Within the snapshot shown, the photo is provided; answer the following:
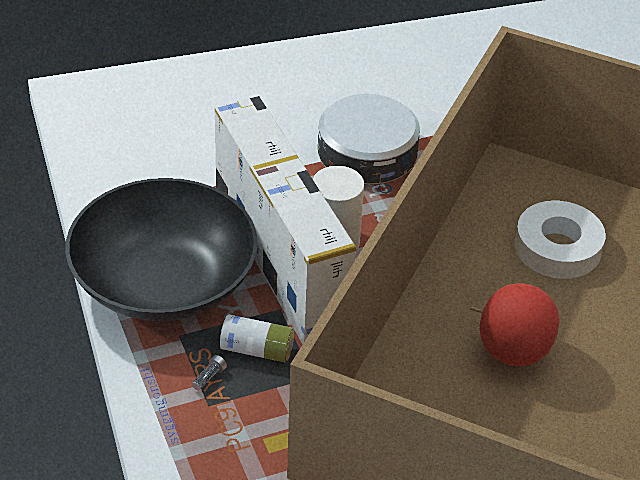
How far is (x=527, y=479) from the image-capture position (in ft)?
2.897

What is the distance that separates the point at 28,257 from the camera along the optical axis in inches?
82.36

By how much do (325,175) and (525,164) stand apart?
20.3cm

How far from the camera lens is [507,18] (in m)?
1.384

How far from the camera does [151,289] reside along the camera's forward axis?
1.110 metres

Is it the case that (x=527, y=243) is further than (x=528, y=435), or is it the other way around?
(x=527, y=243)

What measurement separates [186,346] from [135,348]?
38 millimetres

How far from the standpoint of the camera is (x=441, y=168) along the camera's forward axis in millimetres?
1103

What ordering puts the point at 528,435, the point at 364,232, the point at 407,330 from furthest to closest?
the point at 364,232 → the point at 407,330 → the point at 528,435

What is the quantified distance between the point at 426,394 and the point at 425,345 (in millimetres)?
47

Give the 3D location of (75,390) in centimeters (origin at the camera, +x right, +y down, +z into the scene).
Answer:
(-32.4, 19.9, 192.0)

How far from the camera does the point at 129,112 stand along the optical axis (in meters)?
1.266

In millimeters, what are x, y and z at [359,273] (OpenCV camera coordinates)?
(26, 22, 972)

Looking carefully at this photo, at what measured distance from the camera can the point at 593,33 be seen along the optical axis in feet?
4.501

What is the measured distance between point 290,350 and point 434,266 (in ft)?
0.489

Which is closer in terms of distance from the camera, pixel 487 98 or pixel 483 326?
pixel 483 326

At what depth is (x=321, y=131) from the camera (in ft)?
3.959
